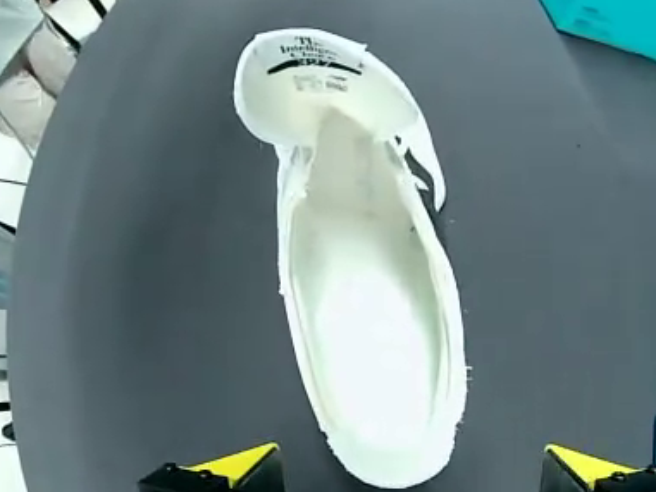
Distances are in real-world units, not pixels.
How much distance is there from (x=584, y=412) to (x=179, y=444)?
0.309 m

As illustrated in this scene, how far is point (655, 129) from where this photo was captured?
0.256 metres

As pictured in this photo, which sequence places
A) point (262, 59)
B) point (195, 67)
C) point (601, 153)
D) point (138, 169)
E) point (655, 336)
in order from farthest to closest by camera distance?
1. point (195, 67)
2. point (138, 169)
3. point (601, 153)
4. point (655, 336)
5. point (262, 59)

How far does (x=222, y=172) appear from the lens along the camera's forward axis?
291 mm

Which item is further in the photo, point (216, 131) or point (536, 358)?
point (216, 131)

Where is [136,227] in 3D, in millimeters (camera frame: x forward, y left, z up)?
(291, 171, 24)

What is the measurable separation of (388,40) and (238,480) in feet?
1.197

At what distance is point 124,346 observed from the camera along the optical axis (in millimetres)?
261

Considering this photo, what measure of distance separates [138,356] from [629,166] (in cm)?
46.0

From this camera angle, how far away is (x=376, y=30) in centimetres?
32.5

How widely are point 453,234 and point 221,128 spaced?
0.220 metres

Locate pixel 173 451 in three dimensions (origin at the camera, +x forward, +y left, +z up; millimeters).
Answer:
(231, 130, -147)

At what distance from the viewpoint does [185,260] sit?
0.895 ft

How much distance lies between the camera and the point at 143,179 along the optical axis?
306mm

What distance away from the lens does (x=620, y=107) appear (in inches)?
10.54

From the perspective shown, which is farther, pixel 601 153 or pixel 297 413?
pixel 601 153

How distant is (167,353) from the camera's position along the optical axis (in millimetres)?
253
